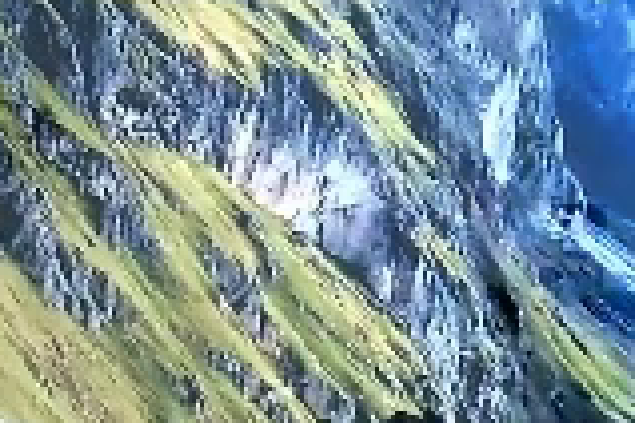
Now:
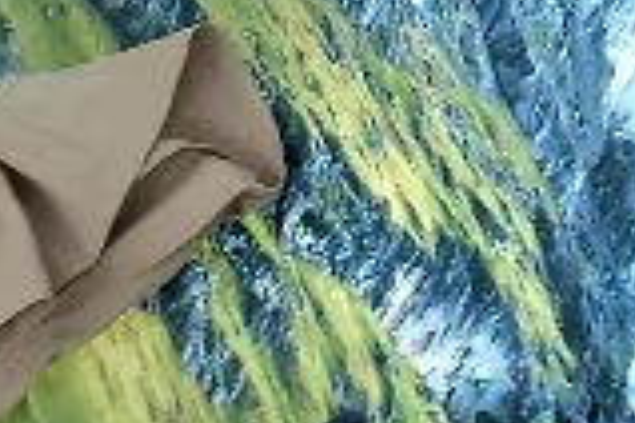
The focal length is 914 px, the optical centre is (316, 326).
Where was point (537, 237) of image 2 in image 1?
[358, 35]
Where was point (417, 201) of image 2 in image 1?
[228, 37]
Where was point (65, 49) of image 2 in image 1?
out of view
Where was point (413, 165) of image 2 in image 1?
out of view
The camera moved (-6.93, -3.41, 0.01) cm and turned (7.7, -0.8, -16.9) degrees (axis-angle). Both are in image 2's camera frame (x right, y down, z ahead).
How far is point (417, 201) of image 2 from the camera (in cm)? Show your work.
In image 1: (228, 37)
Lens distortion: small
With the camera's turn undone = (228, 37) rotated by (-7.7, 0.8, 16.9) degrees = (311, 155)
Parallax in x = 311 - 417 = -106 px
Pixels from centre = 311 - 316 = -5 px
Depth = (focal length * move right - pixels from centre * move ahead) / parallax = (914 * (-6.93) - (-5) * 0.01) / (-106) = (-6334.02 - (-0.05)) / (-106) = -6333.97 / (-106) = 59.8 cm
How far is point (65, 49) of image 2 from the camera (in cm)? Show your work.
In image 1: out of view, so can't triangulate
Estimated depth ≈ 66.8 cm
